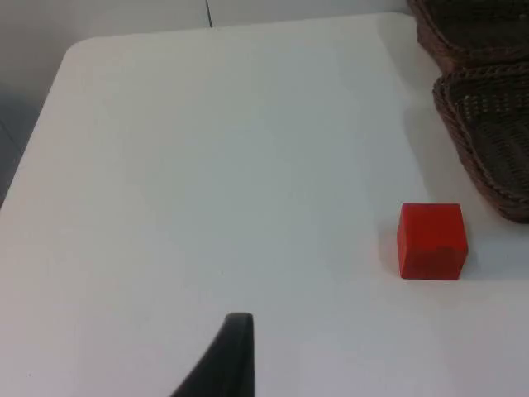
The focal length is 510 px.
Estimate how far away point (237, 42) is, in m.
0.73
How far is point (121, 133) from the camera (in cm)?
61.9
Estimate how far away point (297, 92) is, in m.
0.65
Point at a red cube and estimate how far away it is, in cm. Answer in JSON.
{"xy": [432, 237], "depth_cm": 42.5}
